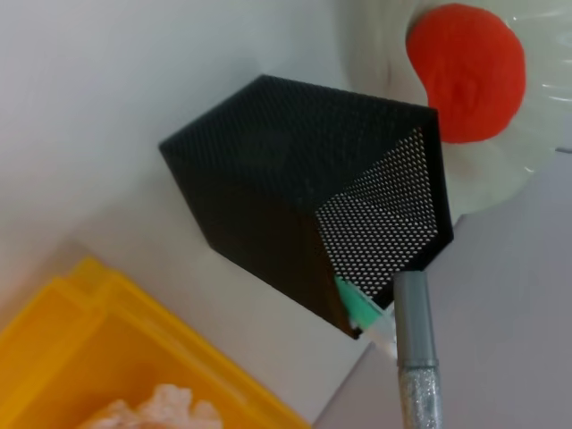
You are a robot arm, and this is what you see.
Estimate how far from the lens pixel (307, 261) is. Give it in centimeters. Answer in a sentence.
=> Pixel (307, 261) has a depth from the camera of 20.7 cm.
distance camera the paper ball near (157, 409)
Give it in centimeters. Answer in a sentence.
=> The paper ball near (157, 409) is at a depth of 26.9 cm.
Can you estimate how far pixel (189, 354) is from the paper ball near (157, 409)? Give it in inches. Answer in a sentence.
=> The real-world distance between the paper ball near (157, 409) and pixel (189, 354) is approximately 3.8 in.
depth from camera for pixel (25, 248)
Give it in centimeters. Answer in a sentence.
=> Pixel (25, 248) lies at roughly 23.3 cm from the camera.
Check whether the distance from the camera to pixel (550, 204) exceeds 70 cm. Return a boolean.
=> false
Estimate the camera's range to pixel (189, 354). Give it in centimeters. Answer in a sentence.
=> The camera sees pixel (189, 354) at a depth of 19.0 cm.
